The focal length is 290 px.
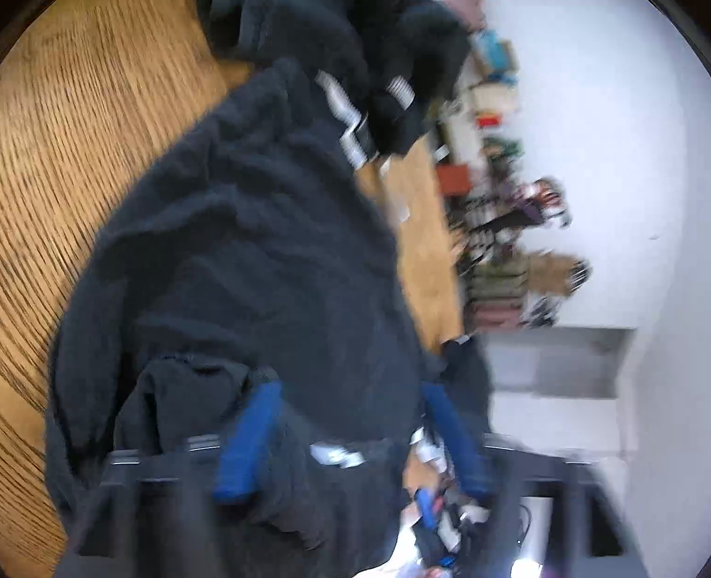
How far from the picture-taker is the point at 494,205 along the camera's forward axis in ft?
6.101

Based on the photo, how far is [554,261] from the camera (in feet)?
7.437

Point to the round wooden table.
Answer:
[51,130]

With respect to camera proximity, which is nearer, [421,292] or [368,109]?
[368,109]

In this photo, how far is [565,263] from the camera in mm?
2201

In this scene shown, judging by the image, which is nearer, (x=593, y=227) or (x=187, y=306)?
(x=187, y=306)

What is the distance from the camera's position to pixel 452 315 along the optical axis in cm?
61.7

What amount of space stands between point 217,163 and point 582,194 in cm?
277.5

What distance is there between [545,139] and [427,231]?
219.4 centimetres

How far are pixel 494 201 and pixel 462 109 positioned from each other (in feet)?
2.388

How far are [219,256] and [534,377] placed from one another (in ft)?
13.567

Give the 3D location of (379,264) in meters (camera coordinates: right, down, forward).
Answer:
(0.024, -0.025, 0.288)

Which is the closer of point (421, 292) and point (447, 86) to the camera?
point (447, 86)

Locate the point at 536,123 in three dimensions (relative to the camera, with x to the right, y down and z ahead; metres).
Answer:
(1.424, -1.349, 1.669)

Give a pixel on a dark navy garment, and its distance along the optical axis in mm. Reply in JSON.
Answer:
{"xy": [251, 270], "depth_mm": 166}

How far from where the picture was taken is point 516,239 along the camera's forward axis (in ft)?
7.742

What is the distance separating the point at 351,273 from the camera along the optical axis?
253 millimetres

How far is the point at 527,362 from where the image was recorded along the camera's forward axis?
3268mm

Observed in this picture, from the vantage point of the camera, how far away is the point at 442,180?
1.874 metres
